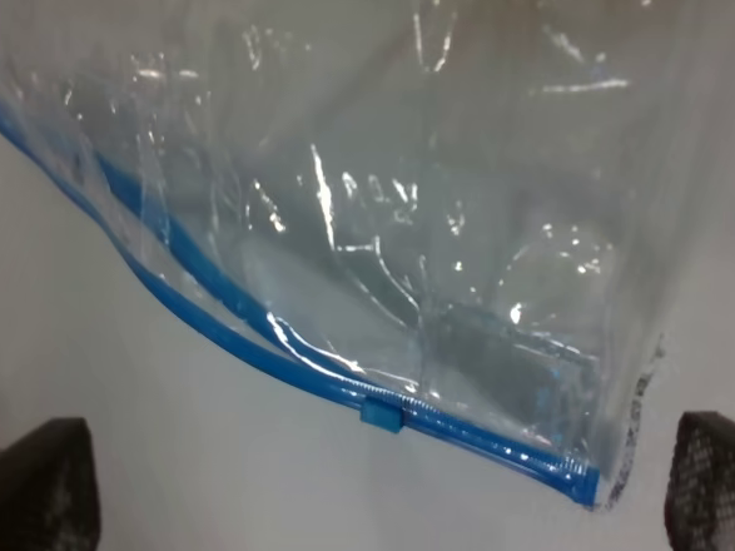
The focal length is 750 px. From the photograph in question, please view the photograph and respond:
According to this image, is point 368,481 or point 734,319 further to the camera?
point 368,481

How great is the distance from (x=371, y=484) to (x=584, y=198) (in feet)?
0.355

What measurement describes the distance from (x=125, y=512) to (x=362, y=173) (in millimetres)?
209

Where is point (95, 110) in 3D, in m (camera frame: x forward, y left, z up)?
(0.319, 0.115, 0.069)

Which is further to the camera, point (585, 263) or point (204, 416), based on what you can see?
point (204, 416)

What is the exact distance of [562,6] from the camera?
0.565 feet

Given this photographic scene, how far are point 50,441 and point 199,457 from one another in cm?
20.0

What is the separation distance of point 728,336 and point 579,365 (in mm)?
34

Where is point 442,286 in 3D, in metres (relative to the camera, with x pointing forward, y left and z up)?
(0.202, -0.020, -0.003)

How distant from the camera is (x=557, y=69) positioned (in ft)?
0.571

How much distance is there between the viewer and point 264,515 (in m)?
0.265

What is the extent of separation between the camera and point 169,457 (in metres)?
0.306

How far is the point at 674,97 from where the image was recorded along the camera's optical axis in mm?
158

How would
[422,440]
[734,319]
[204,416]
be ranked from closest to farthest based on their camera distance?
[734,319], [422,440], [204,416]

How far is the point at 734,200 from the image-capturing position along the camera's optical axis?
15.2 centimetres

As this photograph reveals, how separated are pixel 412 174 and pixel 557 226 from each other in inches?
1.79

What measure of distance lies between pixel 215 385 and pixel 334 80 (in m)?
0.122

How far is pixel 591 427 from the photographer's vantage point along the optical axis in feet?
0.579

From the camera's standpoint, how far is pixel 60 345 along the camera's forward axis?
0.365 m

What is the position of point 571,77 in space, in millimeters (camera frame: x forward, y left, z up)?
(172, -46, 45)

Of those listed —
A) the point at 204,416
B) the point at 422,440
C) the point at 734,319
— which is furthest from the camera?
the point at 204,416

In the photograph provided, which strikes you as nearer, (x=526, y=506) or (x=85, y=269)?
(x=526, y=506)

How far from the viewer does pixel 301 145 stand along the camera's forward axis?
0.768ft
